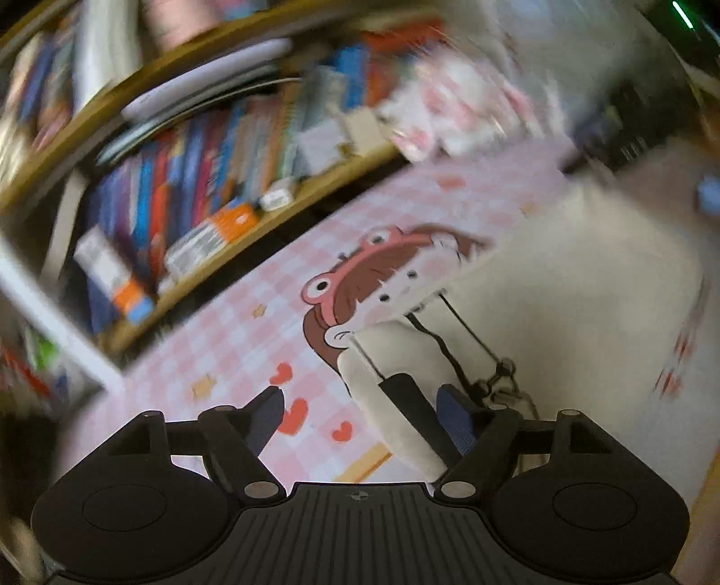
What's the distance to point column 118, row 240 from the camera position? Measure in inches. 15.6 in
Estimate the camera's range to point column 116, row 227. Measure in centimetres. 38.8 cm
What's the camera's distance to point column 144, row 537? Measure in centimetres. 3.7 cm
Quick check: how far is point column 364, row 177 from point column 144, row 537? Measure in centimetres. 54.0 cm
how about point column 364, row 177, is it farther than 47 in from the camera no
